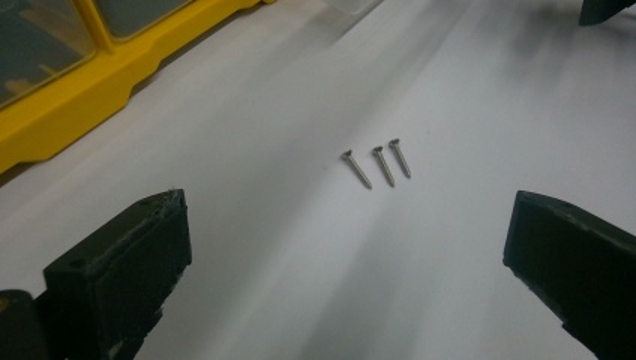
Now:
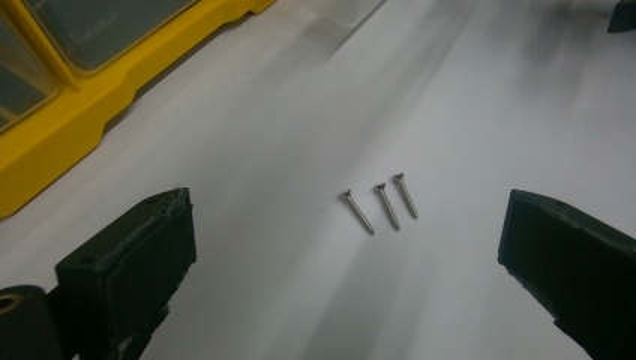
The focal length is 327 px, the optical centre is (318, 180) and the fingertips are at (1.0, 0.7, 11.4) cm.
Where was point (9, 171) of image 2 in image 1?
[50, 118]
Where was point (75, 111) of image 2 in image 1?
[109, 70]
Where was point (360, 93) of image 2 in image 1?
[361, 74]
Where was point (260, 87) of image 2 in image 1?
[270, 65]
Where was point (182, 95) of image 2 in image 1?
[201, 67]
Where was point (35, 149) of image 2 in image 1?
[72, 100]
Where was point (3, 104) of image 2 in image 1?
[44, 62]
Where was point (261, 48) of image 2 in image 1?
[272, 33]
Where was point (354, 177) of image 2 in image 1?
[354, 142]
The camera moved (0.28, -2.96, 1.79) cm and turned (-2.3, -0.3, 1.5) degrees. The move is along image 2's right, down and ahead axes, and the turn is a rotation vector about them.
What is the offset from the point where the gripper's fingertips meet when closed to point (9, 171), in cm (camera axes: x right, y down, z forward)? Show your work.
Match in image 1: (50, 118)
Lens distortion: small
Corrected for the turn = (50, 118) rotated by (2.3, 0.3, -1.5) degrees = (49, 112)
Parallax in y = 112 - 171 = -59 px
Pixels from centre = 112 - 180 = -68 px
Depth = (focal length · move down - pixels from centre · move ahead) / parallax = (327 · (-2.96) - (-68) · 1.79) / (-59) = (-967.92 - (-121.72)) / (-59) = -846.2 / (-59) = 14.3 cm
Right of the camera = (x - centre x) · depth / focal length = (9 - 318) · 14.3 / 327 = -13.5 cm
Down from the camera = (y - centre y) · depth / focal length = (171 - 180) · 14.3 / 327 = -0.4 cm
From the fingertips = (right, down, depth) - fingertips = (-13.5, -0.4, 14.3) - (1.0, 0.7, 11.4) = (-14.5, -1.1, 2.9) cm
Between the fingers? no
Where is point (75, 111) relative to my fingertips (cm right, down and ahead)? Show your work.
Match in image 1: (109, 70)
Lens distortion: small
Corrected for the turn = (109, 70) rotated by (2.3, 0.3, -1.5) degrees = (105, 61)
Parallax in y = 61 - 111 = -50 px
Pixels from centre = 61 - 180 = -119 px
Depth = (focal length · move down - pixels from centre · move ahead) / parallax = (327 · (-2.96) - (-119) · 1.79) / (-50) = (-967.92 - (-213.01)) / (-50) = -754.91 / (-50) = 15.1 cm
Right of the camera = (x - centre x) · depth / focal length = (75 - 318) · 15.1 / 327 = -11.2 cm
Down from the camera = (y - centre y) · depth / focal length = (111 - 180) · 15.1 / 327 = -3.2 cm
From the fingertips = (right, down, depth) - fingertips = (-11.2, -3.2, 15.1) - (1.0, 0.7, 11.4) = (-12.2, -3.9, 3.7) cm
Between the fingers? no
